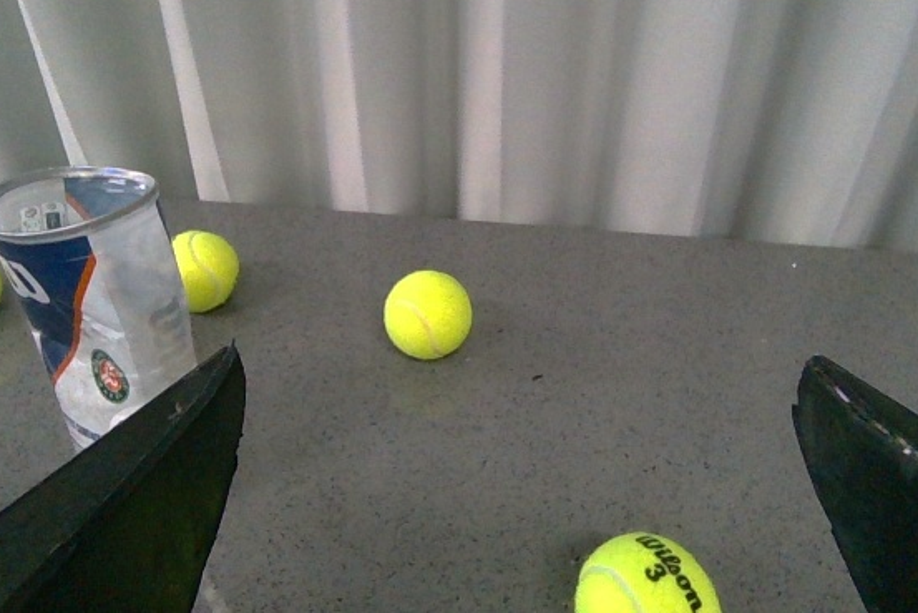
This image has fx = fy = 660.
viewer distance to the can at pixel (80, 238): 0.311m
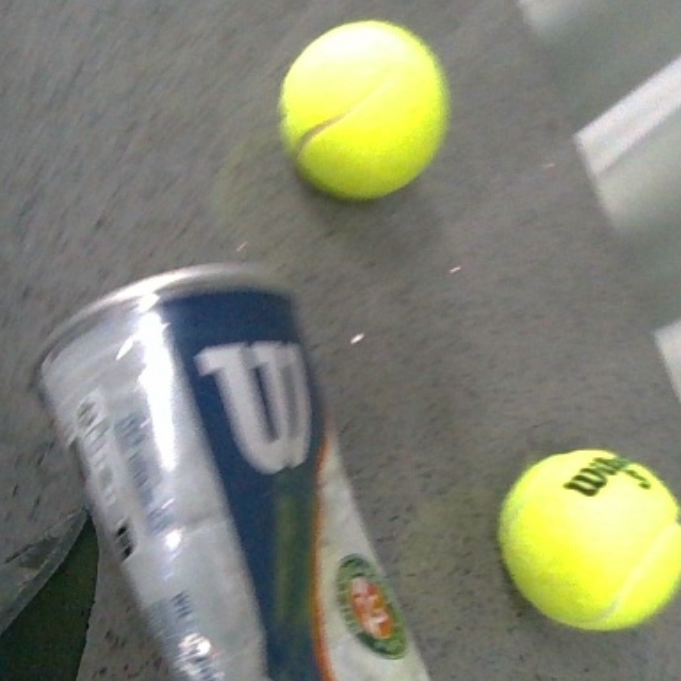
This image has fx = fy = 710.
viewer distance to the can: 0.148m
